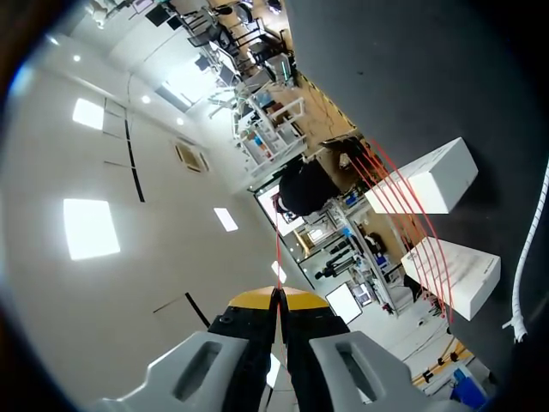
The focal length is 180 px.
What's the camera's distance to the surface at (212, 99)? I need it in feet. ~8.5 feet
How far is the surface at (255, 260) from where the picture was taken? I need it in feet. ~12.9 feet
What's the depth of the surface at (261, 226) in this frame? I need it in feet. ~18.9 feet
In three-dimensional space, how far apart are the surface at (255, 260) and the surface at (214, 83)? I need it in feet. ~18.3 feet
Which is farther from the spot the photo was taken from, the surface at (200, 327) or the surface at (131, 158)? the surface at (131, 158)
What's the range from the camera to the surface at (185, 72)? I need it in feet. ~11.6 feet
What's the distance from my viewpoint to the surface at (214, 83)? I need it in feet. ~15.2 feet
